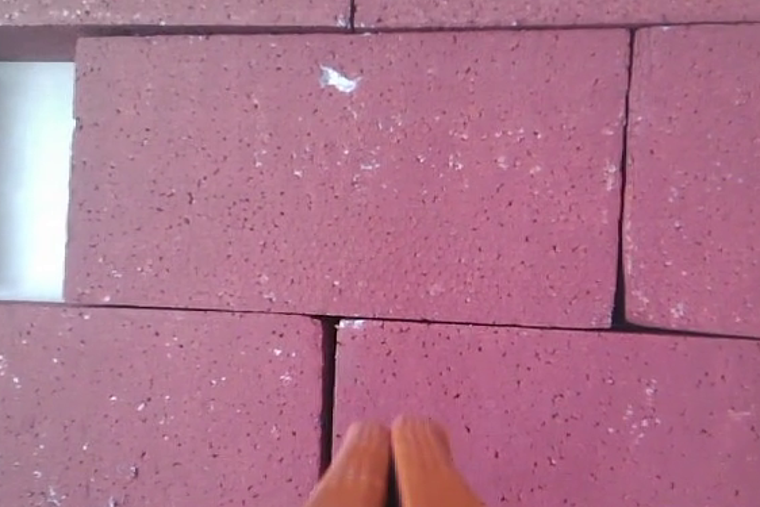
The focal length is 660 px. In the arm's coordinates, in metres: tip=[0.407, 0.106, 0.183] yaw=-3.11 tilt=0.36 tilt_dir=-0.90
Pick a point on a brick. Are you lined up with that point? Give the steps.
Brick: at (728, 225)
Spot straight below the gripper: (472, 347)
Offset right in the image ≈ 0.095 m
Offset up in the image ≈ 0.051 m
Image right, in the arm's axes = (cos(yaw), sin(yaw)) = (cos(-3.11), sin(-3.11)) = (-1.000, -0.032)
Image up, in the arm's axes = (-sin(yaw), cos(yaw)) = (0.032, -1.000)
Move = offset right × image right + offset up × image up = 0.095 × (-1.000, -0.032) + 0.051 × (0.032, -1.000) = (-0.093, -0.054) m
Goal = tip + move = (0.407, 0.106) + (-0.093, -0.054) = (0.314, 0.052) m
Length of the move = √((-0.093)² + (-0.054)²) = 0.108 m
Lined up (within 0.02 m)? 0.108 ≥ 0.02, so no
